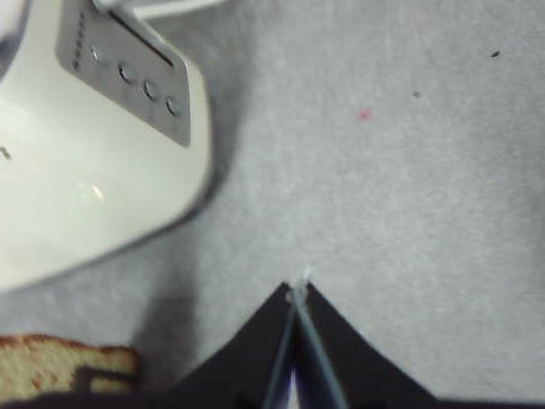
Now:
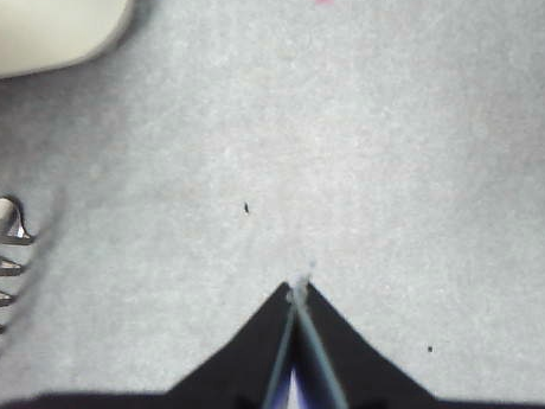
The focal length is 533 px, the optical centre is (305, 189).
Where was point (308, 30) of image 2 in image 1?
[357, 144]
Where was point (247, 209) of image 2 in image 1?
hidden
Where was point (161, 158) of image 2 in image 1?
[252, 285]
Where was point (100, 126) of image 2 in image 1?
[198, 271]
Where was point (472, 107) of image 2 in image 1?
[522, 165]
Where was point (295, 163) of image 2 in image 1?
[370, 259]
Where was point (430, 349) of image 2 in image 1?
out of view
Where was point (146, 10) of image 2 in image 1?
[224, 167]
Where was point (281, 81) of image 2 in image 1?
[343, 191]
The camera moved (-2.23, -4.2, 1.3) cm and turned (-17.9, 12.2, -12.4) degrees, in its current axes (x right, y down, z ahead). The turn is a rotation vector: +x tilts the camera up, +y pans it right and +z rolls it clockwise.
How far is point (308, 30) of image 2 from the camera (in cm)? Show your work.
Match in image 1: (357, 144)
Lens distortion: small
Corrected for the turn = (357, 144) rotated by (17.9, -12.2, 12.4) degrees = (271, -33)
Parallax in y = -33 - 30 = -63 px
Pixels from centre = -33 - 189 = -222 px
Depth = (focal length × move down - pixels from centre × move ahead) / parallax = (533 × (-4.2) - (-222) × 1.3) / (-63) = (-2238.6 - (-288.6)) / (-63) = -1950 / (-63) = 31.0 cm
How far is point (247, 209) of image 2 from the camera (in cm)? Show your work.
Match in image 1: hidden, so can't triangulate
Depth ≈ 30.0 cm
